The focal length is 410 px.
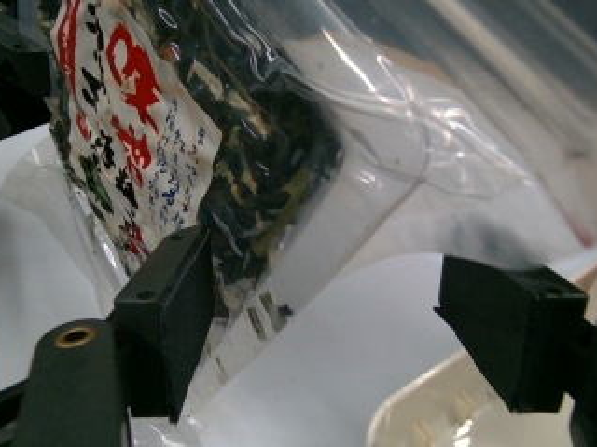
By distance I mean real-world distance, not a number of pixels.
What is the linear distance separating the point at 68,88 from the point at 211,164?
90 millimetres

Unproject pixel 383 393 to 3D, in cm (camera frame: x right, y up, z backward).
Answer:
(4.4, -8.8, -20.9)

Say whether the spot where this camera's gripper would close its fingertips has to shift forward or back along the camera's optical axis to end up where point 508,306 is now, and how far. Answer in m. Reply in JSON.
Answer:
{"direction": "back", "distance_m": 0.038}

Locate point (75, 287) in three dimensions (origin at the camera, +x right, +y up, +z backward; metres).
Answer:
(-0.169, -0.049, -0.303)

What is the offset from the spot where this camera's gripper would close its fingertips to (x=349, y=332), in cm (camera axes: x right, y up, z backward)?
(2.2, -5.4, -12.0)

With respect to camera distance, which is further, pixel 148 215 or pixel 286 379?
pixel 286 379

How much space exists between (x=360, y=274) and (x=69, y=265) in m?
0.232

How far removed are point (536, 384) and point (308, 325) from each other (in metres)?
0.173

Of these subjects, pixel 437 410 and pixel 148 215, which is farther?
pixel 437 410

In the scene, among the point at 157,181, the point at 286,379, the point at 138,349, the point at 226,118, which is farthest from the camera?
the point at 286,379

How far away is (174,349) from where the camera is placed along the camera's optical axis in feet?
0.233

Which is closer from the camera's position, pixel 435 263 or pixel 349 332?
pixel 349 332

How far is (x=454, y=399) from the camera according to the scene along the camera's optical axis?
190 millimetres

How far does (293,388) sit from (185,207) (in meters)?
0.124

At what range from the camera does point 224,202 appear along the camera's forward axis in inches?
4.93

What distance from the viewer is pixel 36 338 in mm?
273

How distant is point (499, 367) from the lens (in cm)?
7.7

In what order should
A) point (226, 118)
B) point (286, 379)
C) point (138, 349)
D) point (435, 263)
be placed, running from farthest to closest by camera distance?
point (435, 263), point (286, 379), point (226, 118), point (138, 349)

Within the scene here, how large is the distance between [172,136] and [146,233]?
0.044 m

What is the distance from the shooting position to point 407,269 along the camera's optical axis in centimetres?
26.1

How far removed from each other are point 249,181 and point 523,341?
80 millimetres

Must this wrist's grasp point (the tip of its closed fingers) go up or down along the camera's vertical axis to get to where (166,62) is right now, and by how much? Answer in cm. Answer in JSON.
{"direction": "up", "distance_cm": 6.0}

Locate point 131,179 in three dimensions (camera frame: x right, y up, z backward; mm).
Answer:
(-65, 17, -155)

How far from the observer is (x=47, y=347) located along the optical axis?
6.0 centimetres

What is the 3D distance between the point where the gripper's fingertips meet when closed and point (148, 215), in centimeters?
7.8

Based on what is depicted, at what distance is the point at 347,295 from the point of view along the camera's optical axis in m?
0.250

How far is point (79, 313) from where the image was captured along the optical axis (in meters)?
0.284
